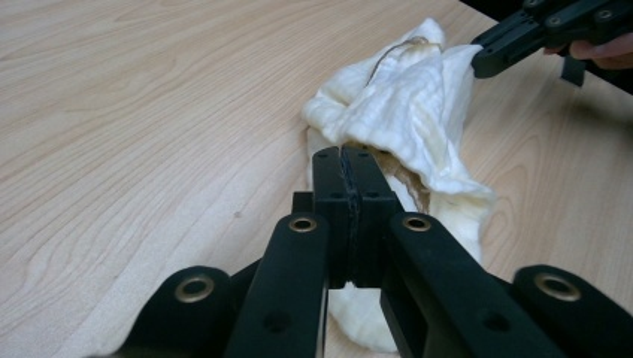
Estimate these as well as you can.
The cloth seen at <406, 112> is how far from the camera? Answer in cm. Use a full sentence. -> The camera is separated from the cloth seen at <406, 112> by 16.4 centimeters.
Give the 3D distance separating the cloth seen at <406, 112> and the spot at <354, 196>. Answer in cm. Use a full sentence. -> The actual distance between the cloth seen at <406, 112> and the spot at <354, 196> is close to 8.9 centimeters.
Please tell me the depth of the spot at <354, 196> as seen from the camera. Answer in cm. Use a full sentence. -> The distance from the camera to the spot at <354, 196> is 9.1 centimeters.
Measure how far the spot at <211, 63> and the spot at <109, 193> are from each other. Answer in cm. Use a full sentence. -> The direct distance between the spot at <211, 63> and the spot at <109, 193> works out to 11.8 centimeters.
